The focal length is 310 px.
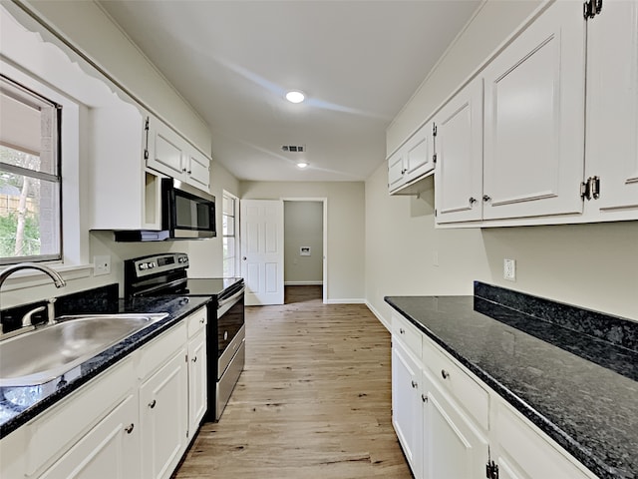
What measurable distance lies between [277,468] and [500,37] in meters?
2.49

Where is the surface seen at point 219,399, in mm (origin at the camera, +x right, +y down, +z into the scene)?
(-728, 1175, 2264)

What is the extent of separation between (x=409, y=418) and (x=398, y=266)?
7.94 feet

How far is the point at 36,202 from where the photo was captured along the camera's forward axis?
5.35ft

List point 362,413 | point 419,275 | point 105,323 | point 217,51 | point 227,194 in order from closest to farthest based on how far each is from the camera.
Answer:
point 105,323 → point 217,51 → point 362,413 → point 419,275 → point 227,194

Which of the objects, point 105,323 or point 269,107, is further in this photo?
point 269,107

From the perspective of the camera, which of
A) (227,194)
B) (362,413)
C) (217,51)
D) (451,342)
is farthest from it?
(227,194)

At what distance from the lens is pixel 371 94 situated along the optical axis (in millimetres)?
2412

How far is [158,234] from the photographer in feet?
6.61

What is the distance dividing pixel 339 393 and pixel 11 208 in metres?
2.48

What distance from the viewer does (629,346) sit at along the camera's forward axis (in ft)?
3.56

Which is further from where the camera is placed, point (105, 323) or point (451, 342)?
point (105, 323)

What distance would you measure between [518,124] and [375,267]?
13.7 feet

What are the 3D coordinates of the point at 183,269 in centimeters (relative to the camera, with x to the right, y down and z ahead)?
(-123, 28, 281)

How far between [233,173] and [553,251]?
4703mm

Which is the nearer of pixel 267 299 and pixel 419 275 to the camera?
pixel 419 275

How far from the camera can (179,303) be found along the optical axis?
191cm

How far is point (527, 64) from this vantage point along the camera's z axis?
3.83 ft

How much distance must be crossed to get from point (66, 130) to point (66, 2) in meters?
0.68

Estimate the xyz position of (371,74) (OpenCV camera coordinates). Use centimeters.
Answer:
(36, -114, 213)

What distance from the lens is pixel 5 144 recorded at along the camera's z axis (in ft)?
4.77

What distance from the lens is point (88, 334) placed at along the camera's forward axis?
1.52 m

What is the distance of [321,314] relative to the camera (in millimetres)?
5250
